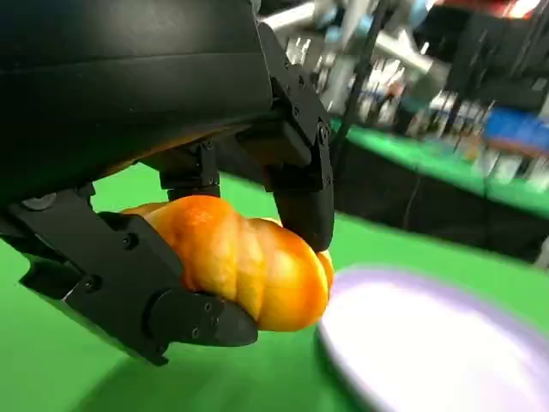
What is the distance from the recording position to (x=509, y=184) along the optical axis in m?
0.898

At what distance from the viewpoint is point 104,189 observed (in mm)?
423

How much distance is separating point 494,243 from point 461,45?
1.884 m

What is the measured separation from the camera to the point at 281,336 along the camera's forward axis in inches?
9.27

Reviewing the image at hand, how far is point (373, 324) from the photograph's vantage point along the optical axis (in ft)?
0.883

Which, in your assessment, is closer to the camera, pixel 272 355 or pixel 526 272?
pixel 272 355

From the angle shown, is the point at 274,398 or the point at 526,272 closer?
the point at 274,398

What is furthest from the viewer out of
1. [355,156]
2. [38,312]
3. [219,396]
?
[355,156]

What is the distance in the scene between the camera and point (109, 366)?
17.9 centimetres

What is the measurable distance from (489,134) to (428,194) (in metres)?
0.312

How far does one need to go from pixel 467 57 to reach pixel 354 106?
6.133 ft

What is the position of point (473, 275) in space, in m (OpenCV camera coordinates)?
(0.248, 0.086, 0.426)

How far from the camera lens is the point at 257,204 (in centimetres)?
50.2

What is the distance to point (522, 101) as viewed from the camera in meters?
2.069

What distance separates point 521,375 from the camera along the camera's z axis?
24.6 cm

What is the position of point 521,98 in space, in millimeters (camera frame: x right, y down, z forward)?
(1498, -679, 2067)

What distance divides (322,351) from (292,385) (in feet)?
0.132

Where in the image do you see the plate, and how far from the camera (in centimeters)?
(437,342), 26.5 centimeters
